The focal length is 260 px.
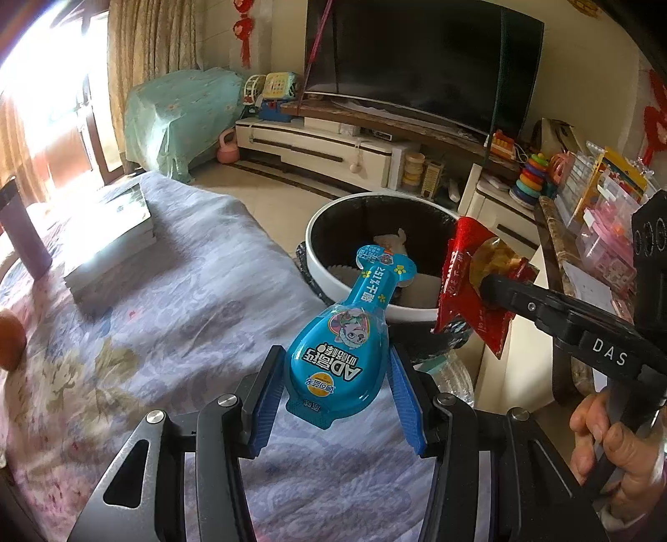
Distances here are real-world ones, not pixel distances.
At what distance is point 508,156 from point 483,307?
3.425 ft

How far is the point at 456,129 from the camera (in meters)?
0.926

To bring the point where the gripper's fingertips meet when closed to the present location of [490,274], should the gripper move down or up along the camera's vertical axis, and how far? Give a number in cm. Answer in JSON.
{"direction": "up", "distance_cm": 4.2}

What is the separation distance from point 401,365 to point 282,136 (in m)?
1.466

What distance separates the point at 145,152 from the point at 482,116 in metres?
2.076

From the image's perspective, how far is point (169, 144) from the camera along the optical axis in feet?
3.668

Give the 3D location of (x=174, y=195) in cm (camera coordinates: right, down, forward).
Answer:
(-25.9, -14.7, 33.4)

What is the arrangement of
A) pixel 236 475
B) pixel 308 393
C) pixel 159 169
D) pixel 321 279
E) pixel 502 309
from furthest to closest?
pixel 159 169
pixel 321 279
pixel 502 309
pixel 308 393
pixel 236 475

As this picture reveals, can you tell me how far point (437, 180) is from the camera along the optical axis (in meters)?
1.033

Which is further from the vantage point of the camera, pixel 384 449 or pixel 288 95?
pixel 288 95

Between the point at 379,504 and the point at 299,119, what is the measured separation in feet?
5.138

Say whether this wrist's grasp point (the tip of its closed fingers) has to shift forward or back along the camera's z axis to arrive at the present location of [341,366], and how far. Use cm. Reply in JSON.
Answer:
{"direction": "back", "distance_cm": 3.7}

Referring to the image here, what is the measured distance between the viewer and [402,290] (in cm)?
32.3

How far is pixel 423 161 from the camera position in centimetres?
99.2

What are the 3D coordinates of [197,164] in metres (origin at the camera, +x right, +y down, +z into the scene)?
(-0.921, -0.811, 1.382)

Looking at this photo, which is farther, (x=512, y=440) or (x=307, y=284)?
(x=307, y=284)

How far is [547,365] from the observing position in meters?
0.377

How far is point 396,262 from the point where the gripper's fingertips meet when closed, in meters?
0.058

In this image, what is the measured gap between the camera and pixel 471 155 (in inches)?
32.43

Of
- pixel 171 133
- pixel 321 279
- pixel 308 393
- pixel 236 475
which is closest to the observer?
pixel 236 475

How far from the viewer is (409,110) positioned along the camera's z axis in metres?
0.977

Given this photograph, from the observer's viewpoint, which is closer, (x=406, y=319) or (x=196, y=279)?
(x=406, y=319)

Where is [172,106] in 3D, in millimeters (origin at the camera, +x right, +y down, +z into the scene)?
(-1061, -1166, 1095)

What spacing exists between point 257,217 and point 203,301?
3.242 feet

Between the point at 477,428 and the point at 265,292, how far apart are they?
0.187 meters

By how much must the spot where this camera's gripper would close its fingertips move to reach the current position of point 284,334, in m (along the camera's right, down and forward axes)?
(-0.039, 0.001, 0.058)

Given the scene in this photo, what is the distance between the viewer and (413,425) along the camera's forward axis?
69mm
